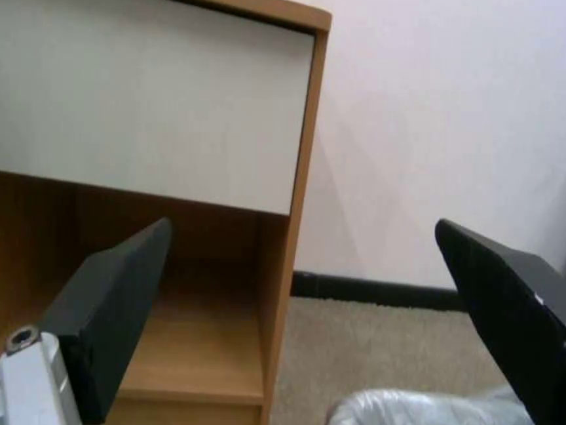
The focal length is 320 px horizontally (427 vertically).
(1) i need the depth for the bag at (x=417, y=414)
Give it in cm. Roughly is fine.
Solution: approx. 19 centimetres
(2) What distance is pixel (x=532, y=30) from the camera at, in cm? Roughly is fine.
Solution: approx. 69 centimetres
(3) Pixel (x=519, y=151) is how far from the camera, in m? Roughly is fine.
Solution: approx. 0.76 metres
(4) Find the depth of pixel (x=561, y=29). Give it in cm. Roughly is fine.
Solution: approx. 70 centimetres
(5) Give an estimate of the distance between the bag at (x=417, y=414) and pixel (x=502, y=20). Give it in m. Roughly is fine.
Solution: approx. 0.72 metres
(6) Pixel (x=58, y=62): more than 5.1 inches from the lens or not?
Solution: yep
